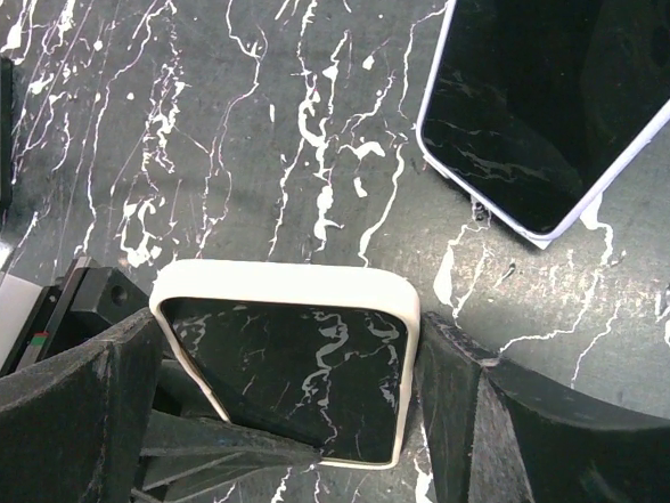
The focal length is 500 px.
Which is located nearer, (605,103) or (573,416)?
(573,416)

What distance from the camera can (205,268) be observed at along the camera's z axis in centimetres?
13.0

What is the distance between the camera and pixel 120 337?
4.48 inches

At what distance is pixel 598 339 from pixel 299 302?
0.526 feet

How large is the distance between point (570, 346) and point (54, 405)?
0.211m

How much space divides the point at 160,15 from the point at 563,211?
0.270 metres

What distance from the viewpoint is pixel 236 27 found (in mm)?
295

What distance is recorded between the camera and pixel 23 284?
0.610 ft

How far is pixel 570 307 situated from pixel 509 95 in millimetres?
106

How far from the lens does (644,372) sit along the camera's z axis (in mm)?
215

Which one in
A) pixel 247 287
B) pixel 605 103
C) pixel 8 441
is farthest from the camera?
pixel 605 103

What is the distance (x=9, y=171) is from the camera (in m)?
0.335

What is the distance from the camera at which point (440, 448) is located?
11.7 centimetres

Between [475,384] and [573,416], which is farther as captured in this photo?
[475,384]

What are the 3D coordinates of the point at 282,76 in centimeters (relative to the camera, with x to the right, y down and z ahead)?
(-3.1, -9.9, 28.2)

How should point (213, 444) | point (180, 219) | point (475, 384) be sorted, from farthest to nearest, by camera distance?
point (180, 219) → point (213, 444) → point (475, 384)

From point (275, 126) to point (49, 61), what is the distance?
0.186 meters

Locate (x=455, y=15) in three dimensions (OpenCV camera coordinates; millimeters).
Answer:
(40, -78, 167)

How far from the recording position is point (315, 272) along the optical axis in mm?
128

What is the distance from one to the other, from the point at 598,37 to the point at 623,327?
0.134 meters

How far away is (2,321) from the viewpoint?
174 millimetres

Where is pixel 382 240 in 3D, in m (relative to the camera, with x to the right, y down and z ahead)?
(0.024, -0.006, 0.255)
